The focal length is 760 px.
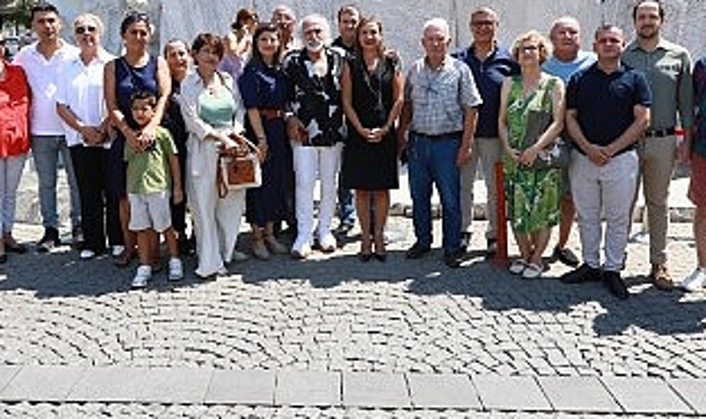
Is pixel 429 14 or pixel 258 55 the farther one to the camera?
pixel 429 14

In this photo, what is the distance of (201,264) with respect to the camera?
529 cm

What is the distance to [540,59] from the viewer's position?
5.01m

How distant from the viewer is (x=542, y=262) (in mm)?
5490

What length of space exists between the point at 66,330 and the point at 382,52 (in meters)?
2.82

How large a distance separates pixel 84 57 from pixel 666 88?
4.04 m

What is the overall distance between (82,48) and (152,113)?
933 mm

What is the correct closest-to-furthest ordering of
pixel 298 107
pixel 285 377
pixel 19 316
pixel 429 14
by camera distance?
pixel 285 377
pixel 19 316
pixel 298 107
pixel 429 14

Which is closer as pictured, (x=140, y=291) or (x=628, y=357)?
(x=628, y=357)

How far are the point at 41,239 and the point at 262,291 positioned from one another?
228 cm

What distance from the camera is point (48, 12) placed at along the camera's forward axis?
5341mm

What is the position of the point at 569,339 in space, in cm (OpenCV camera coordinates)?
(120, 71, 439)

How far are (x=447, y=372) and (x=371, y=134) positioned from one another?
6.50 feet

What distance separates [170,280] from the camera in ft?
17.1

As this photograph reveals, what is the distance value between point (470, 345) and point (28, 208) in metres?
4.84

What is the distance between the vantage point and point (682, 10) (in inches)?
327

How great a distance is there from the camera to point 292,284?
16.9 feet

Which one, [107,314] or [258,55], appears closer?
[107,314]

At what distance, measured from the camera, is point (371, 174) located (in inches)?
217

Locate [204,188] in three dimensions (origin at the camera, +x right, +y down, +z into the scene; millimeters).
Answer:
(-1033, -154, 5173)

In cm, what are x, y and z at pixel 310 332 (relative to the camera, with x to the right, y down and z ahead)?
(-25, 69, 439)

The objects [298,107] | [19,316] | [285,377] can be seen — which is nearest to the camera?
[285,377]

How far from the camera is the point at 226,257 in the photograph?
5.48 metres
